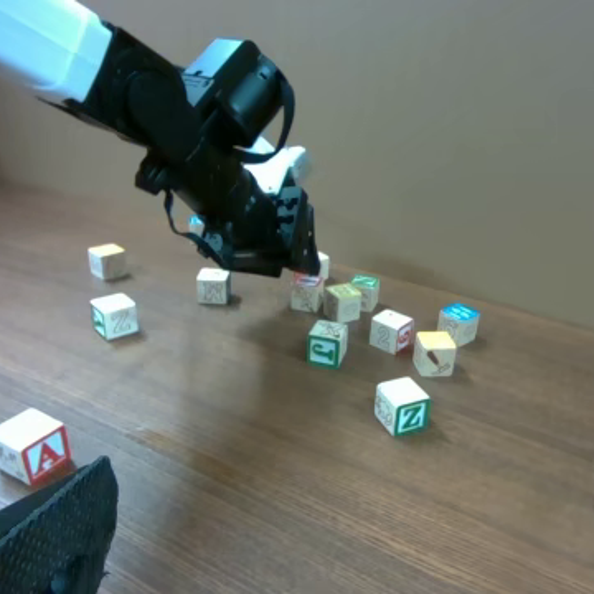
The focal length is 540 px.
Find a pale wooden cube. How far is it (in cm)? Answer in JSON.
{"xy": [27, 438], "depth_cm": 31.9}
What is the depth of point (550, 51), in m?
0.529
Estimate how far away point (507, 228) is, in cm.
60.8
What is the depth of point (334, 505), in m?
0.333
